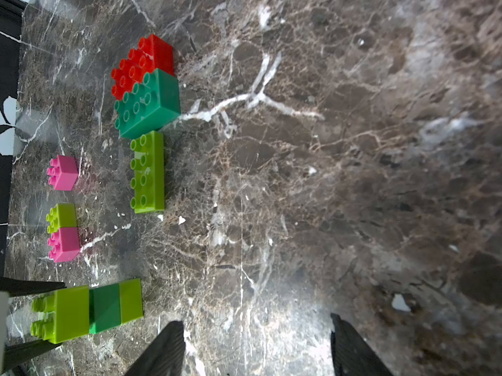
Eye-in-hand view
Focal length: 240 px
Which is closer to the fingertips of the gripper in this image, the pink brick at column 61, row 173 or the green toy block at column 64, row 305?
green toy block

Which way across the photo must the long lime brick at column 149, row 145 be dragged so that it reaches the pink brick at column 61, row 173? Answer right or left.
left

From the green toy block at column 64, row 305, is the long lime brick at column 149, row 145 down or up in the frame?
up

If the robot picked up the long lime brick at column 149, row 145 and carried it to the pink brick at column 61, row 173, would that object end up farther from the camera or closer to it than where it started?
farther

